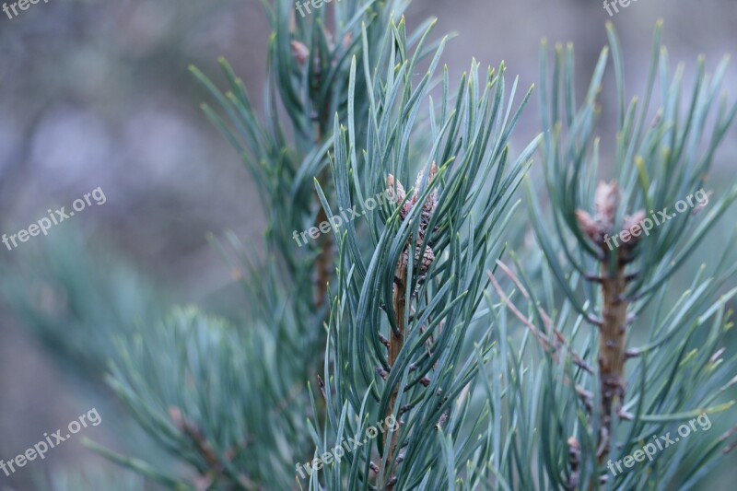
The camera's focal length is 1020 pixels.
Find the distance between the brown stem at x=393, y=357 and the camera. Tell me briefly. Answer: Somewhere near 0.231 m.
What's the as-the-crow-flies distance from the brown stem at x=393, y=357 to the small pine cone at x=606, y=204? Answer in a sentence. Answer: I'd say 0.058 m.
At what distance from the camera does the small pine cone at x=606, y=204 appear? Tell me briefly. Answer: Roughly 0.225 m.
What is the distance between the camera and the point at x=607, y=206? Tell me briefly. Answer: About 0.224 m from the camera.
